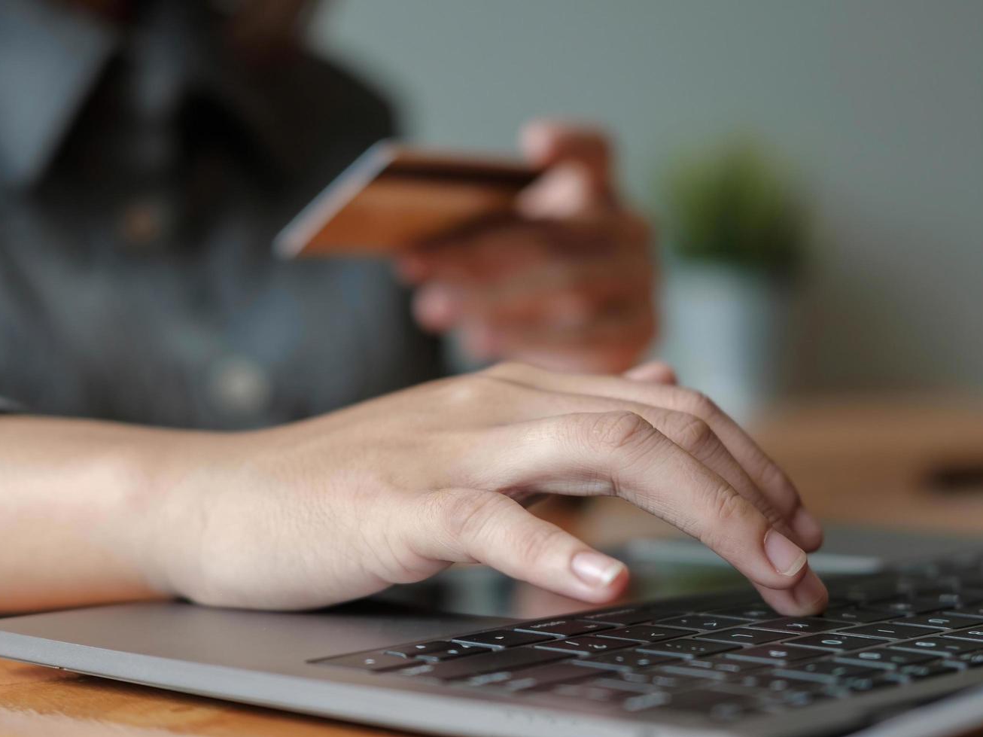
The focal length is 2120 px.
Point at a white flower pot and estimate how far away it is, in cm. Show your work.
Location: (724, 334)
Edge pixels: (691, 263), (760, 409)
Apparent size = √((760 − 691)² + (409 − 263)²) = 161 px
True size ≈ 10.3 cm
Depth = focal length × true size / apparent size = 2120 × 10.3 / 161 = 135.6 cm
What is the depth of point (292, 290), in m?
0.78
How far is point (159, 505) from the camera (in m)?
0.46
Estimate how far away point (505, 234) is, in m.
0.71
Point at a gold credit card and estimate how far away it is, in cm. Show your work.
Location: (403, 202)
Edge pixels: (279, 235), (534, 169)
Apparent size = √((534 − 279)² + (235 − 169)²) = 263 px
True size ≈ 7.9 cm
Depth = focal length × true size / apparent size = 2120 × 7.9 / 263 = 63.7 cm
